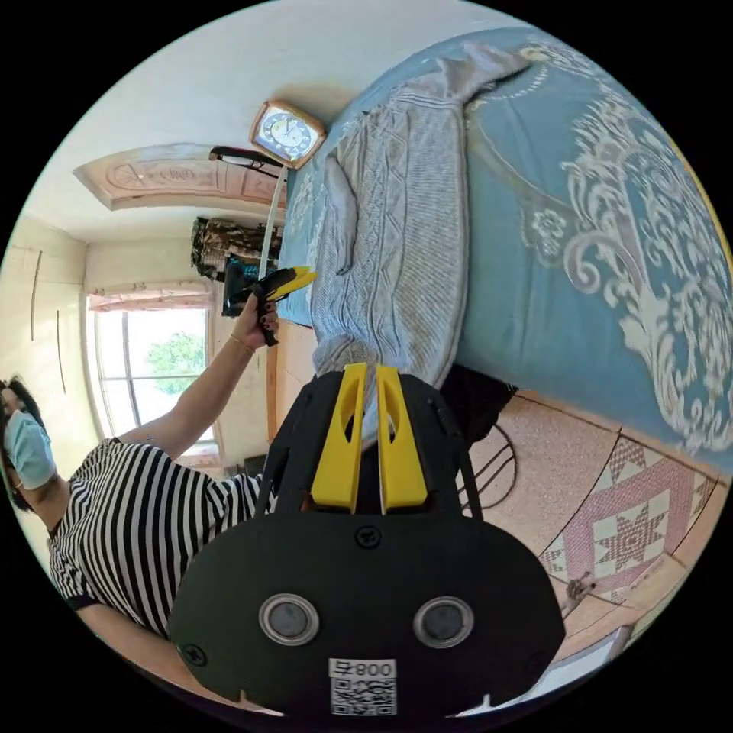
Could you estimate how far the surface at (366,347) is from the camera?
a. 194.7 cm
b. 19.7 cm
c. 42.3 cm
d. 90.7 cm
-> c
Can you tell if the surface at (414,279) is more than 70 cm away from the camera?
a. Yes
b. No
-> b
Say the depth of the surface at (234,427).
a. 1203.5 cm
b. 581.2 cm
c. 2492.2 cm
d. 280.7 cm
-> d
quick q: the surface at (392,281) under 70 cm from the cam?
a. Yes
b. No
-> a
depth of the surface at (273,456)
a. 6.9 cm
b. 3.8 cm
-> a
